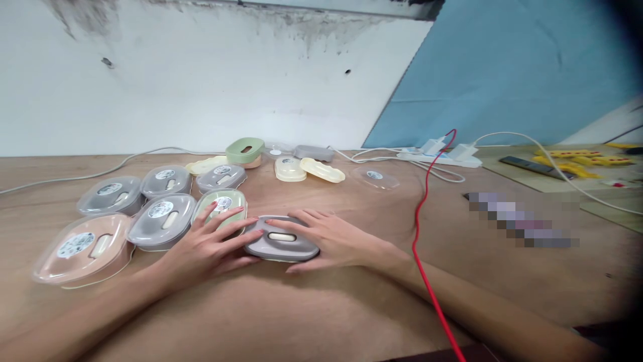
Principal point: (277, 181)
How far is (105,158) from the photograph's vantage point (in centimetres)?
52.9

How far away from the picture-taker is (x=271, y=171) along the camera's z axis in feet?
1.604

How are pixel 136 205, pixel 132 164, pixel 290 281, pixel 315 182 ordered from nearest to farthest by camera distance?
pixel 290 281
pixel 136 205
pixel 315 182
pixel 132 164

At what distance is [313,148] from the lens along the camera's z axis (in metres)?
0.507

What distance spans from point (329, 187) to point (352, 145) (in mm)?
313

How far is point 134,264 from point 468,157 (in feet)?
3.156

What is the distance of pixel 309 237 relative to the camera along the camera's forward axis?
0.822ft

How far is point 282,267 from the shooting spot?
25.6 centimetres

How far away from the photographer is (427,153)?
0.558m

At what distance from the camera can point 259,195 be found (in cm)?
40.2

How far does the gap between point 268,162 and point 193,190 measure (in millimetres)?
248

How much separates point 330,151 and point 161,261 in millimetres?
531

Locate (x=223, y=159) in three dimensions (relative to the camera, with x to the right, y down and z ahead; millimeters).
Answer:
(-177, -94, 518)

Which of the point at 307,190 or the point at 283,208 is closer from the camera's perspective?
the point at 283,208

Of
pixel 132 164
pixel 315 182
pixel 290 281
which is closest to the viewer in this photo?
pixel 290 281

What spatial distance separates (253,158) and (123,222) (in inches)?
12.91

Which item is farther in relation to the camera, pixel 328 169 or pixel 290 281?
pixel 328 169

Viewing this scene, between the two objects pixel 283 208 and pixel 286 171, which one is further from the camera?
pixel 286 171

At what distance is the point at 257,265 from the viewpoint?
0.840 ft

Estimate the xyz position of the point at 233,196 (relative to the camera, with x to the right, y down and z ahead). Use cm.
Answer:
(-9.2, 4.0, 32.9)

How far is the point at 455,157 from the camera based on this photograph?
540 millimetres

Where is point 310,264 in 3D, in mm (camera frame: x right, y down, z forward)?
(49, 162, 236)

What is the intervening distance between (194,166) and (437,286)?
582 millimetres
